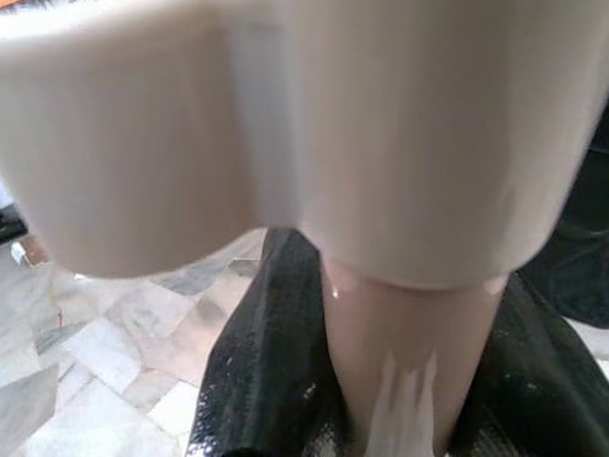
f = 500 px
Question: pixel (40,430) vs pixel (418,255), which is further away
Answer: Pixel (40,430).

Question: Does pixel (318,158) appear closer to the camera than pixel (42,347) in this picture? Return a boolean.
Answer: True

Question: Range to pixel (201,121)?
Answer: 6.6 centimetres.

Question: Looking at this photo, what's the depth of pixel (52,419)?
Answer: 116.3 centimetres.

